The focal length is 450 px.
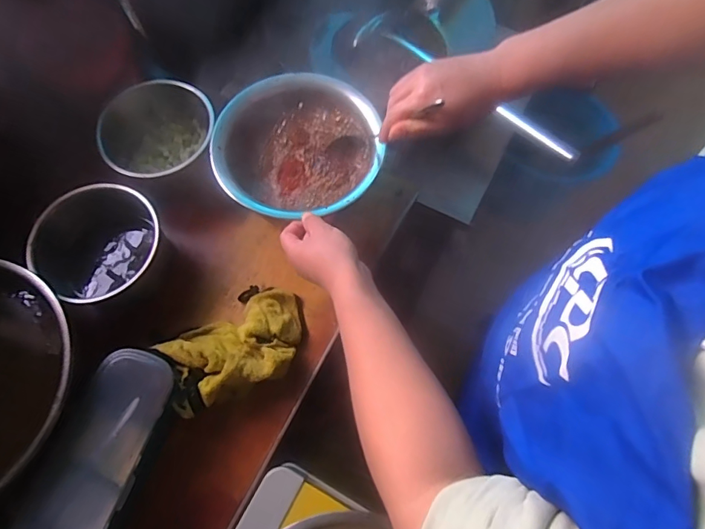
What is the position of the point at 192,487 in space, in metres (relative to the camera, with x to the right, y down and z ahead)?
(-0.184, 0.256, 0.519)

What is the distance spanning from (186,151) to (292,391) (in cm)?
38.0

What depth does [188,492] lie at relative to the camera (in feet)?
1.696

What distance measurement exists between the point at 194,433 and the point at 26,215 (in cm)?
35.9

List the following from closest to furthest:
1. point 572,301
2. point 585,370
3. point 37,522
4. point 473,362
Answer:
1. point 585,370
2. point 572,301
3. point 37,522
4. point 473,362

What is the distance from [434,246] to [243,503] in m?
0.819

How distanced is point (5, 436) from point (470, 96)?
23.35 inches

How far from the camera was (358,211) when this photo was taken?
63.9 centimetres

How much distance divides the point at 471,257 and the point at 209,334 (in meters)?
0.817

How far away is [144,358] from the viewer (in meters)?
0.508

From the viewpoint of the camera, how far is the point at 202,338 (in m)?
0.567

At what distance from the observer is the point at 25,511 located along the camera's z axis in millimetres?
448

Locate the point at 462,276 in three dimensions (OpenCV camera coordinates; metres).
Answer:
(0.294, 0.031, 1.201)

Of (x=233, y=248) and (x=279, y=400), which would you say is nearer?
(x=279, y=400)

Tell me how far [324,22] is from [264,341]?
0.718 metres

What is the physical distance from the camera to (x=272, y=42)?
91.8cm

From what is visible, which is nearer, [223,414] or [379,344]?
[379,344]

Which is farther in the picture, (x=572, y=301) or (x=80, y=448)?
(x=80, y=448)

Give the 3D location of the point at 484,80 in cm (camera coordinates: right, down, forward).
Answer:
(12.1, -16.8, 41.3)

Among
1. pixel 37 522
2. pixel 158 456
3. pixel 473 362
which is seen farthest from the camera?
pixel 473 362

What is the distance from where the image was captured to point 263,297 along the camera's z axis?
22.75 inches

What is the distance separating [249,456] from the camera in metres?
0.538

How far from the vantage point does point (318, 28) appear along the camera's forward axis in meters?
0.944
